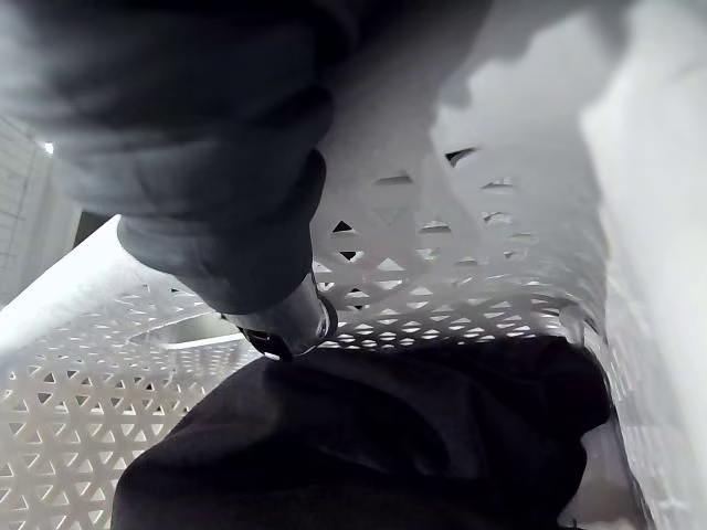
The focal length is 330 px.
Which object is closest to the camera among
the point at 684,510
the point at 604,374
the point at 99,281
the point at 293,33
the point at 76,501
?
the point at 293,33

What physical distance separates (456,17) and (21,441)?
0.266 metres

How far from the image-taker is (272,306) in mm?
75

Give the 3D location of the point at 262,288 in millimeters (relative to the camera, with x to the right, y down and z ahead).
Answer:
(-17, 2, 69)

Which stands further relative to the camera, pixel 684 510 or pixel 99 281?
pixel 99 281

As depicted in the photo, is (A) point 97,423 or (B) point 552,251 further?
(A) point 97,423

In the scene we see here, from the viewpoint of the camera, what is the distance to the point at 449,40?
0.042 meters

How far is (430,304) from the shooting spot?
12.8 cm

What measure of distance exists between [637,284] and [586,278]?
3.2 centimetres

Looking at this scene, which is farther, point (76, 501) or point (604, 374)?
point (76, 501)

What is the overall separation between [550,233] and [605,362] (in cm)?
8.2

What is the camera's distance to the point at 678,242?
49mm

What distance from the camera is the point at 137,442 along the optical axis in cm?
22.4

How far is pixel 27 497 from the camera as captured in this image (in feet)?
0.576

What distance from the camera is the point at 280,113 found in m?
0.044

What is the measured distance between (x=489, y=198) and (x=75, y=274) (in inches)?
4.67

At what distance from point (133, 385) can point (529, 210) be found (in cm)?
25.4

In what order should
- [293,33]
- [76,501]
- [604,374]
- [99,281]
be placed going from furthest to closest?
[76,501] > [604,374] > [99,281] > [293,33]

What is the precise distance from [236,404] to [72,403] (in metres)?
0.125

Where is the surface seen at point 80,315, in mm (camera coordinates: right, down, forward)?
(-98, 14, 123)

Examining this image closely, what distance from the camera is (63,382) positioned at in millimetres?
194

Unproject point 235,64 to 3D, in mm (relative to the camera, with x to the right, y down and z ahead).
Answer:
(-12, -24, 37)

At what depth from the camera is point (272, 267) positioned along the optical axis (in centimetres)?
6.6
